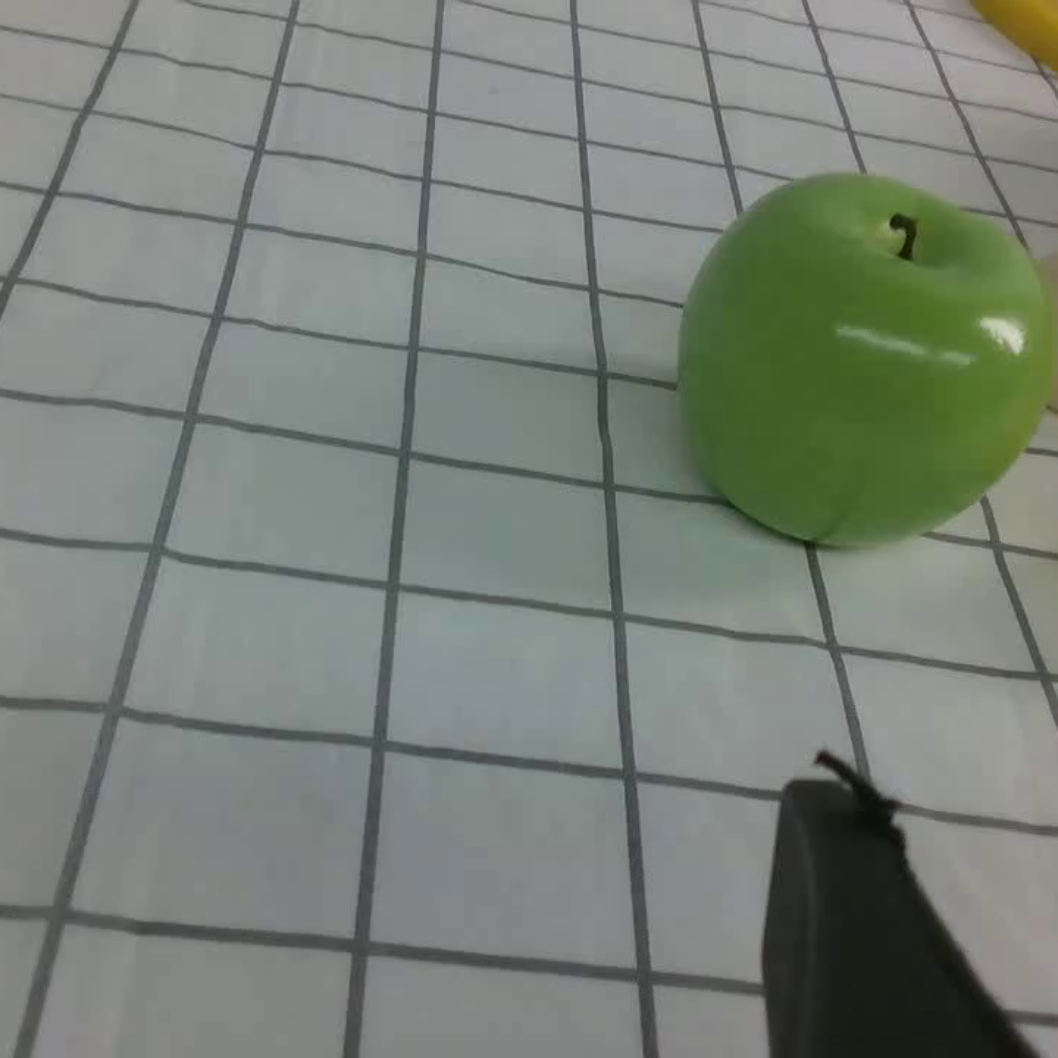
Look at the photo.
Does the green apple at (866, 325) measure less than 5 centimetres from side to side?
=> no
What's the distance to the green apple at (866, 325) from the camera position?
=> 25.7 centimetres
